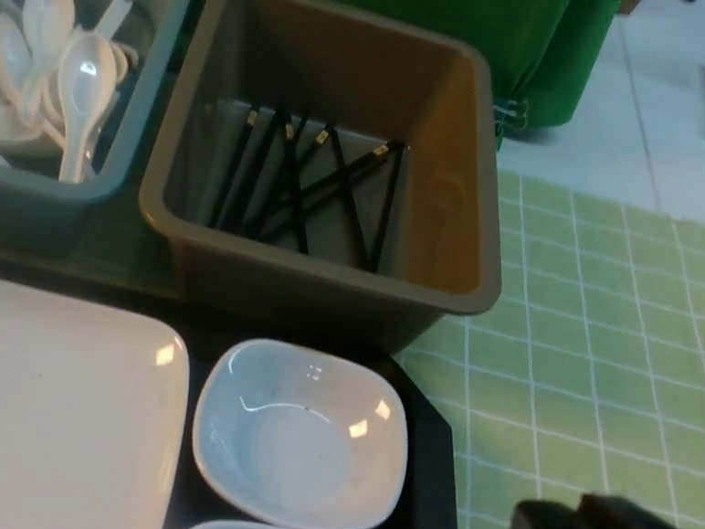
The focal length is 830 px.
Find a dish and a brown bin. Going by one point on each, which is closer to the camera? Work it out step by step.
Dish: pixel (298, 441), depth ≈ 50.1 cm
Brown bin: pixel (384, 79), depth ≈ 67.7 cm
Depths: 50.1 < 67.7
Closer to the camera: dish
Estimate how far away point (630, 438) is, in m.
0.576
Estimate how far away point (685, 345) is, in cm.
64.7
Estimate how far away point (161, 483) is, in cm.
47.3
